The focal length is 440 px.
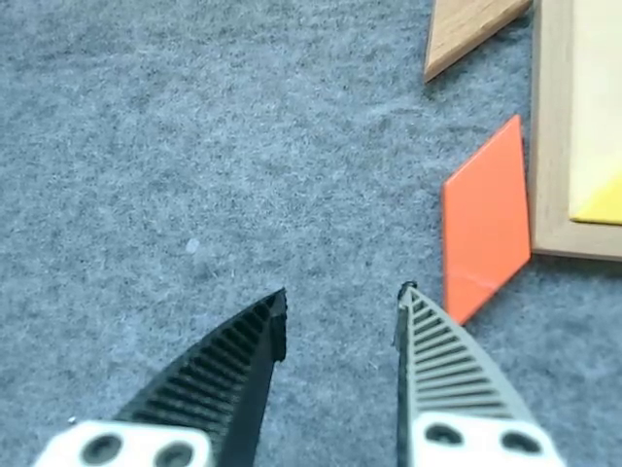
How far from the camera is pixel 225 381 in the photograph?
9.1 cm

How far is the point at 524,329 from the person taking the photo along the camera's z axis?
136mm

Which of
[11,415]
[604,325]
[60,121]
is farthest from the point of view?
[60,121]

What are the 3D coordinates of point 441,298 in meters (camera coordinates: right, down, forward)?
(0.043, 0.021, 0.142)

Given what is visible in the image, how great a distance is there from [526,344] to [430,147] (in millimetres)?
71

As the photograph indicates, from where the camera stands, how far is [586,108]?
0.472ft

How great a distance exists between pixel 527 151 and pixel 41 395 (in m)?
0.192

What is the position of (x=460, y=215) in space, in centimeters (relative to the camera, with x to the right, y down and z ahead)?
(4.8, -0.6, 13.9)

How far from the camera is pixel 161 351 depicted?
0.510 ft

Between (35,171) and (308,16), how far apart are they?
5.01 inches

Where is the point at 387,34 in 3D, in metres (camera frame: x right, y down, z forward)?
(0.029, -0.075, 0.166)

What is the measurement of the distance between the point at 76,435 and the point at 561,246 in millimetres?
132

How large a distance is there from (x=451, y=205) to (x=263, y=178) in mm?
67

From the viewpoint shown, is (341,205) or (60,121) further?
(60,121)

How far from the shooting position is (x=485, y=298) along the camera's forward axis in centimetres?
13.2

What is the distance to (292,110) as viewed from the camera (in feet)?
0.544

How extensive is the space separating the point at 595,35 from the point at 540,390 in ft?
0.392

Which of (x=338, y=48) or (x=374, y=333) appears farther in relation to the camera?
(x=338, y=48)

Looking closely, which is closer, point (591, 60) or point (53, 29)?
point (591, 60)

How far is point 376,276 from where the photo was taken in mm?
148

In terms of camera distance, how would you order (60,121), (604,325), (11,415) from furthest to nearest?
(60,121) → (11,415) → (604,325)

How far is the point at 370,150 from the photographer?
0.516 feet

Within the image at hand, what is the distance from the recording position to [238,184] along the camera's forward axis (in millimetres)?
163
